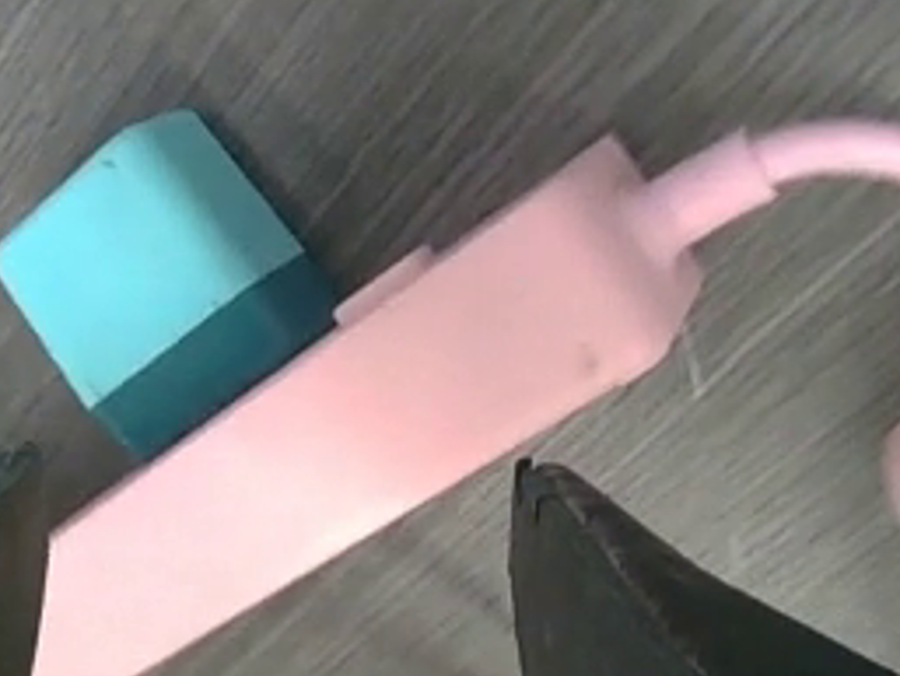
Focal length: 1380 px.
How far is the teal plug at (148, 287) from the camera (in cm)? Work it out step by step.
Physical size ≈ 4.5 cm
Opposite edges: (52, 360), (271, 196)
Apparent size = √((271 − 52)² + (360 − 196)²) = 274 px
Depth = focal length × physical size / apparent size = 1380 × 4.5 / 274 = 22.7 cm
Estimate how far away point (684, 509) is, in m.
0.227
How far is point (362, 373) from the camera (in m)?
0.189
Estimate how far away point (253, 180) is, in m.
0.235
